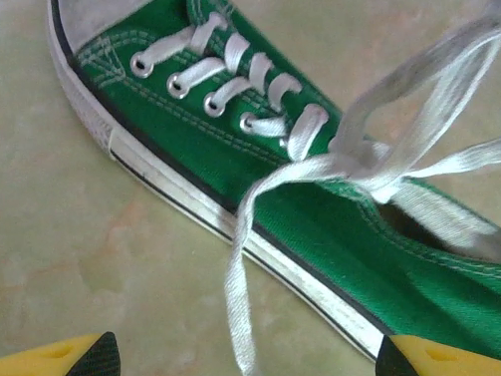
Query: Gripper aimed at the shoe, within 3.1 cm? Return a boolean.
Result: false
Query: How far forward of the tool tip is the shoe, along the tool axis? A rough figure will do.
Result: around 10 cm
